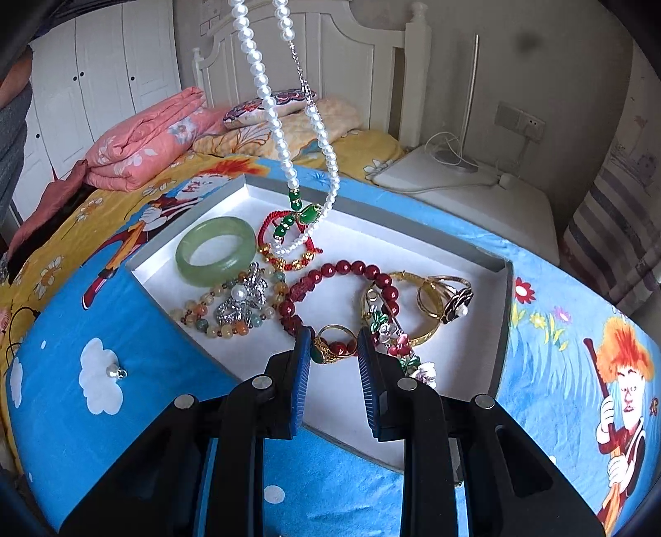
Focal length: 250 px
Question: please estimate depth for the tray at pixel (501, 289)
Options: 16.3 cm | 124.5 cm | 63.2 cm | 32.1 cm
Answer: 16.3 cm

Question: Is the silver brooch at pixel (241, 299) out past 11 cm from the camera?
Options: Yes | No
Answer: Yes

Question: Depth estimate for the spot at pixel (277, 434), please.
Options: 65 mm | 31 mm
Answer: 65 mm

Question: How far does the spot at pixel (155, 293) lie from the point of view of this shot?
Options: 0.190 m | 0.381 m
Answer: 0.190 m

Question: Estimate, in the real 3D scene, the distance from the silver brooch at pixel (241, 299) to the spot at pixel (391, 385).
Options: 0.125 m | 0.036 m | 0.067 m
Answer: 0.125 m

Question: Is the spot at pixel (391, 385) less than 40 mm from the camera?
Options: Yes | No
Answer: No

